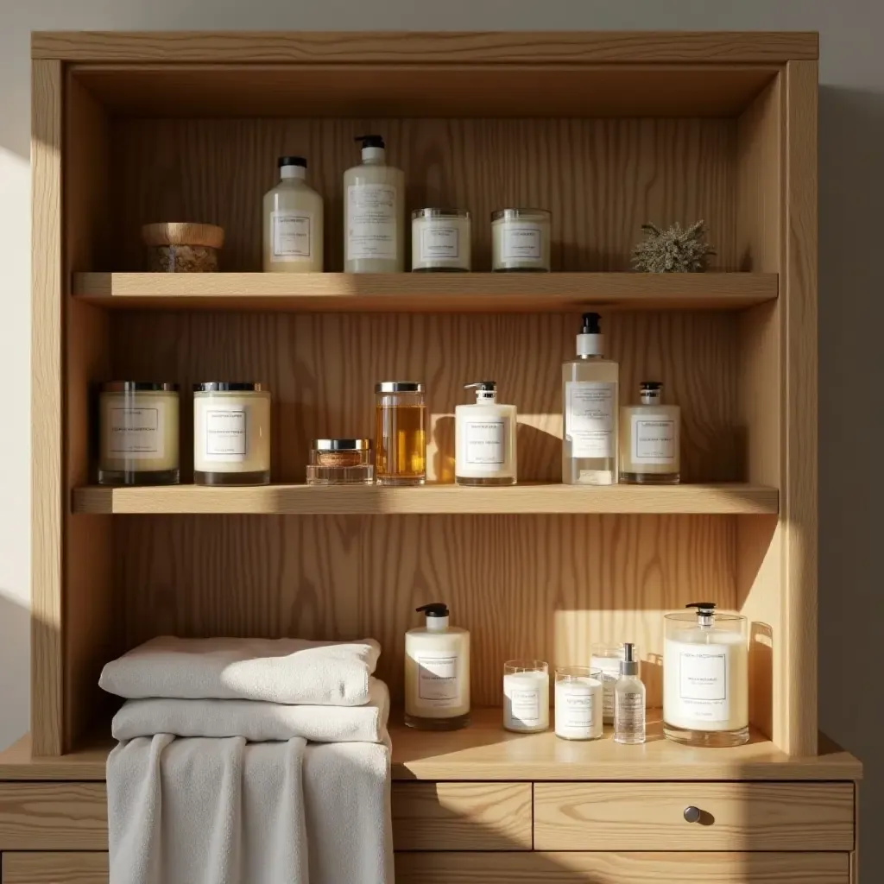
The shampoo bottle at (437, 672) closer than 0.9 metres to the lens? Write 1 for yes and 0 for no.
0

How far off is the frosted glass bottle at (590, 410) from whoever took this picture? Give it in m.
It's about 2.150 metres away.

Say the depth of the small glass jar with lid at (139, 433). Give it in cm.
Depth: 214.2 centimetres.

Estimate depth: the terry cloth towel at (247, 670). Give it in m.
Roughly 2.064 metres.

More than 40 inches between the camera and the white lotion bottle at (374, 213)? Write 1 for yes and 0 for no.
1

